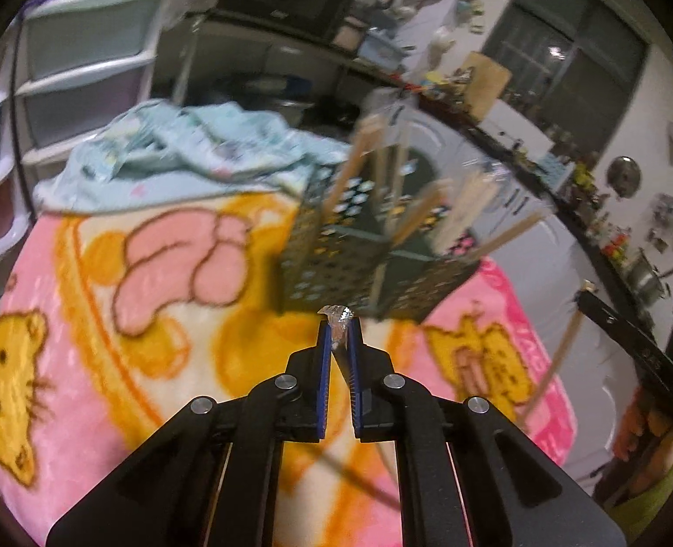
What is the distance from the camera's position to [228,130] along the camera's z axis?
362 millimetres

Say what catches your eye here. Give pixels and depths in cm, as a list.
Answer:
- crumpled light blue towel (195, 163): 30.1 cm
- pink cartoon blanket (160, 294): 20.3 cm
- wrapped chopstick (341, 318): 12.0 cm
- dark green perforated utensil holder (370, 255): 20.7 cm

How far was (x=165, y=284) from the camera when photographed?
21.1 cm

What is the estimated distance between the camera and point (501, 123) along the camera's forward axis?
1.377 metres

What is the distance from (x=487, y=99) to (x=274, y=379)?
6.616 ft

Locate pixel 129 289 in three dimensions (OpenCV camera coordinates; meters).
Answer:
(-0.185, 0.015, 0.190)

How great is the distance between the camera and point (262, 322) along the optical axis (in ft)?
0.761

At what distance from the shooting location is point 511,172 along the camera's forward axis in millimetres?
1085

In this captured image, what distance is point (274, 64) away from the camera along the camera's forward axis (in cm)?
90.9

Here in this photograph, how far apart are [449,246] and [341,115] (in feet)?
3.772

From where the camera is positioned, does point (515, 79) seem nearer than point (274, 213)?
No

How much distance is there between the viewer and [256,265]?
0.271 m

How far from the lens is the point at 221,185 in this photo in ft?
1.045

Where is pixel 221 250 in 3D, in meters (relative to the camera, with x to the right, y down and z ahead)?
(-0.119, -0.023, 0.263)

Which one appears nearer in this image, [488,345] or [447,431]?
[447,431]

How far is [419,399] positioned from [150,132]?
1.395ft

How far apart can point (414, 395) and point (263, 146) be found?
0.372 meters
